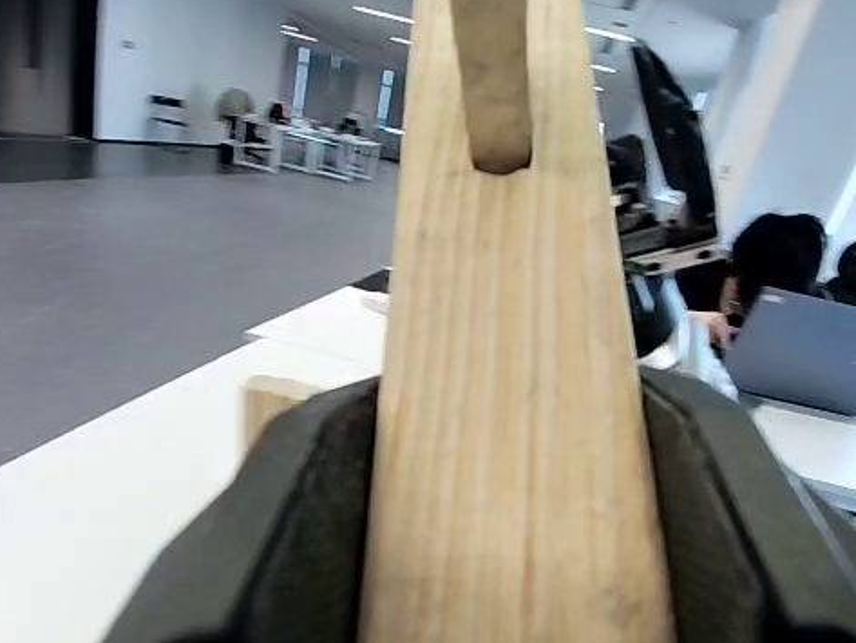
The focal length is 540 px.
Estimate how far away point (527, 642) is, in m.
0.070
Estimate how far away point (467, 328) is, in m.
0.089
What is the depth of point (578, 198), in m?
0.100
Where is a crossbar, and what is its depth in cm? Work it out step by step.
Position in the image: (487, 29)
Opposite edges: (454, 38), (525, 35)
Apparent size = √((525 - 454)² + (38 - 35)²) = 71 px
Physical size ≈ 1.1 cm
Depth = focal length · physical size / apparent size = 540 · 1.1 / 71 = 8.4 cm
